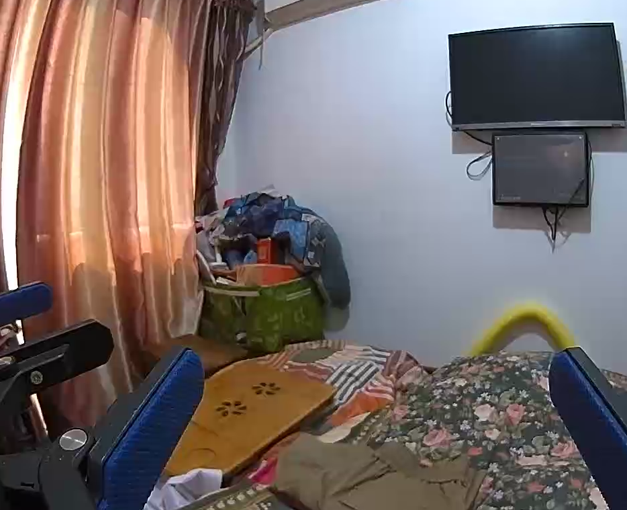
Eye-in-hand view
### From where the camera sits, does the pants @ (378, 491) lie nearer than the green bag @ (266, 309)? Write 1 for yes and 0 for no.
1

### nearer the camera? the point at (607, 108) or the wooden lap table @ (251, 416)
wooden lap table @ (251, 416)

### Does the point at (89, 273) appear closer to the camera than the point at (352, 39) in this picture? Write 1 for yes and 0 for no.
1

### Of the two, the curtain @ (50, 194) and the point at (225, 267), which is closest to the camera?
curtain @ (50, 194)

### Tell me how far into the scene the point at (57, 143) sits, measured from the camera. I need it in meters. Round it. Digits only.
1.5

